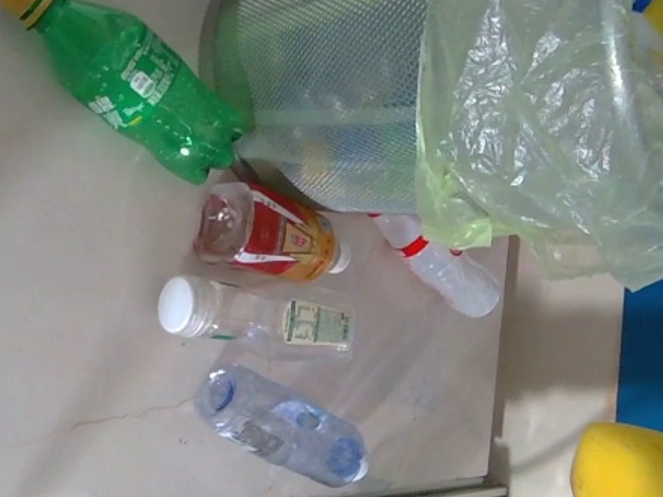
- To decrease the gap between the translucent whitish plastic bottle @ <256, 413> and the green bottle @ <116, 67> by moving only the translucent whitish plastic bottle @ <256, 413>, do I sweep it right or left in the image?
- Left.
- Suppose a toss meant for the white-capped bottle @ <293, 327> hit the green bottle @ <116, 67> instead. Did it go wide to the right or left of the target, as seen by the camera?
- Left.
